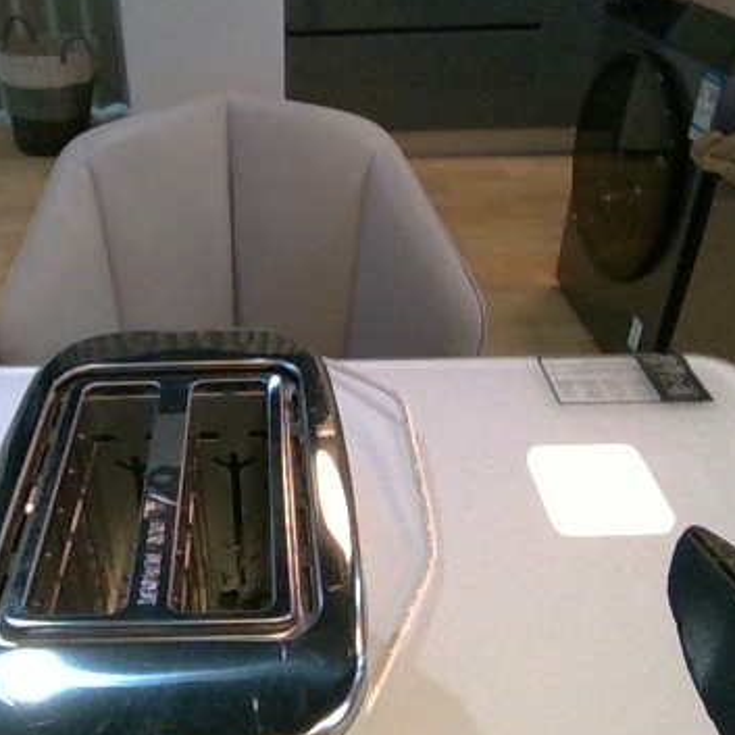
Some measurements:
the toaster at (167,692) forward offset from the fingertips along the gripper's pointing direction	10.0 cm
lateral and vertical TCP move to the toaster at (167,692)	3.8 cm to the left and 15.3 cm down
